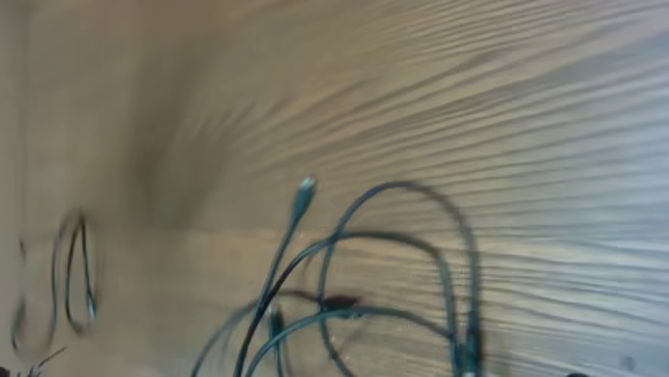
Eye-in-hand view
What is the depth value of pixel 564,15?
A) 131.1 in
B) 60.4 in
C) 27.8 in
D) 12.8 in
D
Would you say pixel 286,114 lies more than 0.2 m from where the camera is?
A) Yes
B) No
A
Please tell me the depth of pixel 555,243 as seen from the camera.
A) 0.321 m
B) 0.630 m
A
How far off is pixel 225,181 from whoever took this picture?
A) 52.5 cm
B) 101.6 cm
A
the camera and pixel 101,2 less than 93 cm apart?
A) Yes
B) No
A
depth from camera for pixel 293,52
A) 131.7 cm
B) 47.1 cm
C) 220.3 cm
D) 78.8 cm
B
